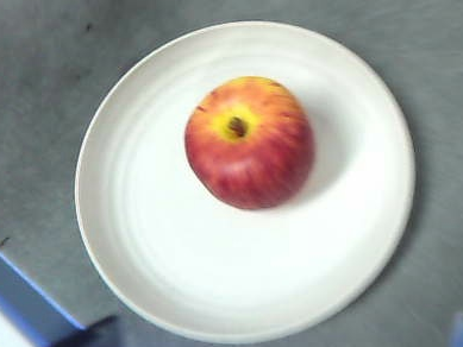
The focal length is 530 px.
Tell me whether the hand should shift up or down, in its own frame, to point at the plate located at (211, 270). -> In the tool frame, pointing straight at the plate located at (211, 270) requires the gripper to move down.
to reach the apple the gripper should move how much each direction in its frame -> The move is 0.9in left, 0.4in up and 6.0in forward.
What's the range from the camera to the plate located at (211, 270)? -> The plate sits about 13.1in away.
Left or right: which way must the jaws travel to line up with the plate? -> Going by the photo, left.
